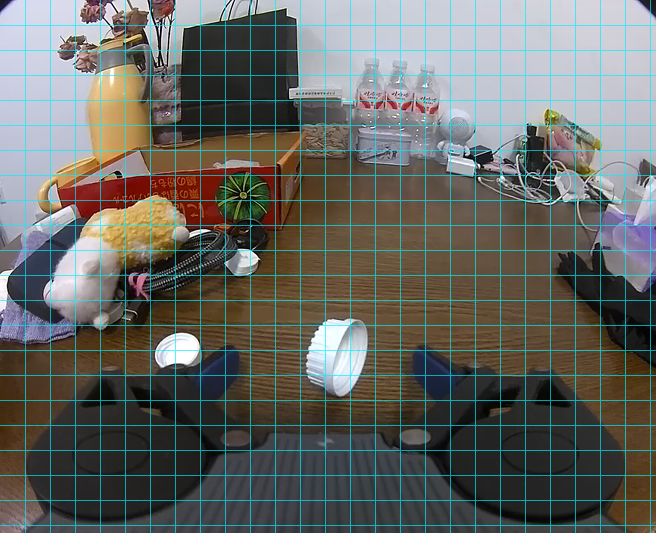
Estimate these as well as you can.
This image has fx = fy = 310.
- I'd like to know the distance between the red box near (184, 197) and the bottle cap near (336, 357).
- 24.8 centimeters
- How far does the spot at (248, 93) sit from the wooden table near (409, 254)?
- 49.2 centimeters
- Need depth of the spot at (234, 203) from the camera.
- 29.6 centimeters
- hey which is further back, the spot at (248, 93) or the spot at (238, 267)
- the spot at (248, 93)
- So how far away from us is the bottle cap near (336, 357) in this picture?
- 14.0 centimeters
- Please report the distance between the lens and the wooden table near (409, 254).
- 28.2 centimeters
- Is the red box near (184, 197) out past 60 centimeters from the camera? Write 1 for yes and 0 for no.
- 0
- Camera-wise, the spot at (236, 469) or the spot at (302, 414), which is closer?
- the spot at (236, 469)
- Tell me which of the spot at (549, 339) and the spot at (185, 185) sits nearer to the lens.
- the spot at (549, 339)
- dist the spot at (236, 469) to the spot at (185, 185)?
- 30.1 centimeters
